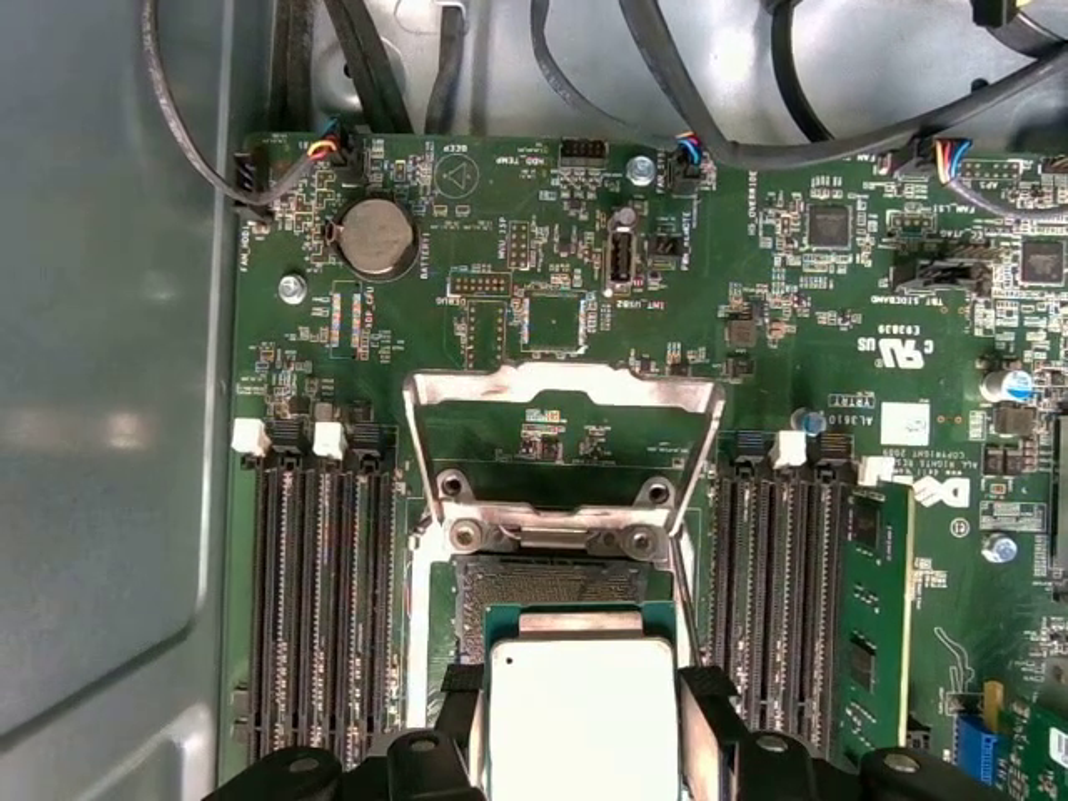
Q1. Is the width of the white label located at (906, 421) above 3 centimeters? (Y/N)
A1. N.

Q2. Camera-to-motherboard located at (873, 324) range?
A2. The scene depth at the motherboard located at (873, 324) is 17.8 centimeters.

